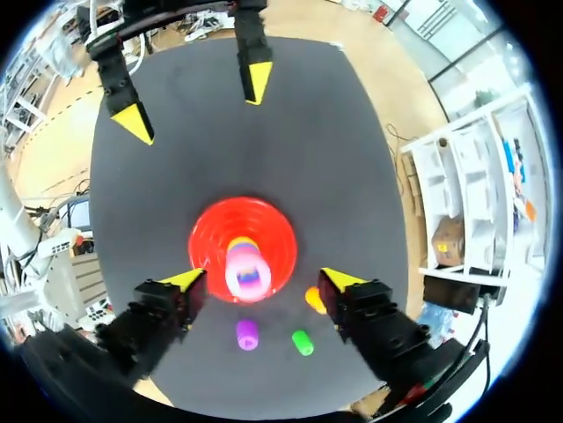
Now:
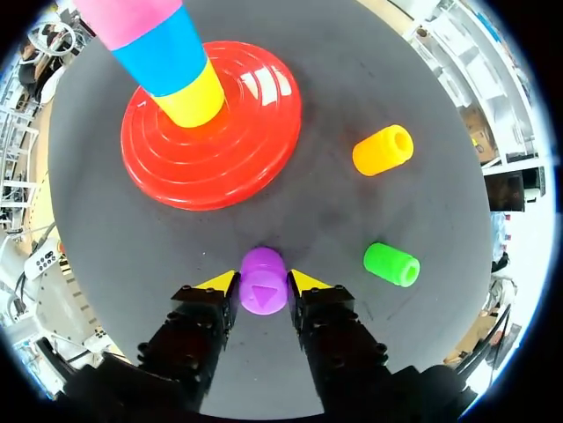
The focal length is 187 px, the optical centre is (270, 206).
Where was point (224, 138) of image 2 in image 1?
hidden
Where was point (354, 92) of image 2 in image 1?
[327, 259]
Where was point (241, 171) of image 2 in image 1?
hidden
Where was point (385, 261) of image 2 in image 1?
[301, 340]
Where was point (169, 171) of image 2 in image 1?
[221, 282]
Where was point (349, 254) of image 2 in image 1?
[286, 331]
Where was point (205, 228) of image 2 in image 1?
[226, 304]
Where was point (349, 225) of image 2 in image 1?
[291, 320]
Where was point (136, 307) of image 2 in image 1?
hidden
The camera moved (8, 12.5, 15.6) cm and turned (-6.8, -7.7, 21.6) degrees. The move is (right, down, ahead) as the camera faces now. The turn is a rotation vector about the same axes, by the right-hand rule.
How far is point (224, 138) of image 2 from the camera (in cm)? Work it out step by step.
Match in image 1: hidden, so can't triangulate
Estimated depth ≈ 12.7 cm
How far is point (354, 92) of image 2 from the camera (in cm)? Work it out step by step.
Match in image 1: (327, 259)
Lens distortion: too large to triangulate
Estimated depth ≈ 15.2 cm
